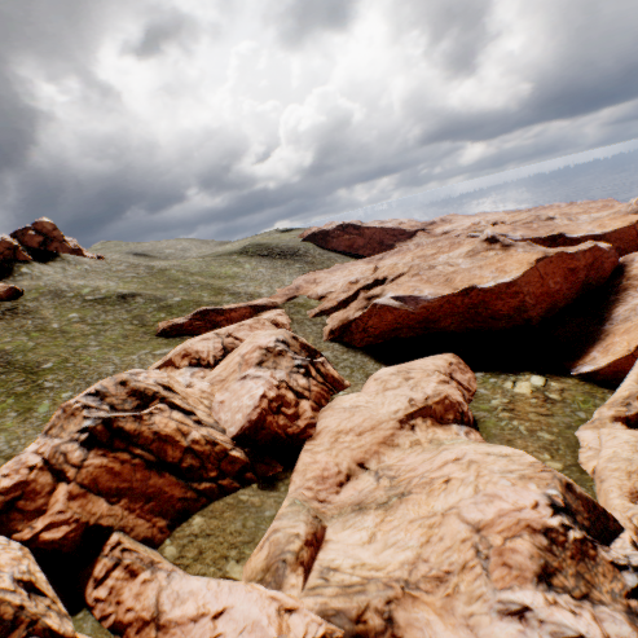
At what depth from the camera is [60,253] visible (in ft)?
238

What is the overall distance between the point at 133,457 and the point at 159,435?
226 centimetres

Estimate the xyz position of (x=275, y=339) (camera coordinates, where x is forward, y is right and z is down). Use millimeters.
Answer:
(40027, -4444, 2144)

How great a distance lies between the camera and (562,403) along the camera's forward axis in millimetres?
39571

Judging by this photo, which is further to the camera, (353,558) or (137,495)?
(137,495)

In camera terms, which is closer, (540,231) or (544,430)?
(544,430)

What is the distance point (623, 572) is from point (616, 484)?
453 inches

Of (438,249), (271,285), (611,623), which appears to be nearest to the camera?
(611,623)

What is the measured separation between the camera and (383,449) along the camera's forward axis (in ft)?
100

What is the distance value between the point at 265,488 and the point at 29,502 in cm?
1447

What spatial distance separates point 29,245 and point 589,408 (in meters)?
85.5

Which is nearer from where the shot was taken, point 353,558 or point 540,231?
point 353,558

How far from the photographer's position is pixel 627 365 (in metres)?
41.5

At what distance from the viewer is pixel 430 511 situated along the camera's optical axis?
22587 millimetres

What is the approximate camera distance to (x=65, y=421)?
2661 cm

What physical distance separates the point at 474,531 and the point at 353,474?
396 inches

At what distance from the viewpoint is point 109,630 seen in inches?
745

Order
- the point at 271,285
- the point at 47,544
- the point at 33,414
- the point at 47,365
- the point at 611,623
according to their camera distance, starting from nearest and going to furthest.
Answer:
the point at 611,623 < the point at 47,544 < the point at 33,414 < the point at 47,365 < the point at 271,285

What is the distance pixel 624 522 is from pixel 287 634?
19.2 m

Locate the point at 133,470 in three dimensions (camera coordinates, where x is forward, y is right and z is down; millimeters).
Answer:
(25067, -11872, 9718)

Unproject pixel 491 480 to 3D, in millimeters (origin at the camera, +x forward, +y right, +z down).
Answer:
(21963, 8875, 8524)

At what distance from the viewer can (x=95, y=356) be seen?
44707 millimetres

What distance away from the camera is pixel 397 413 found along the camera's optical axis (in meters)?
33.2
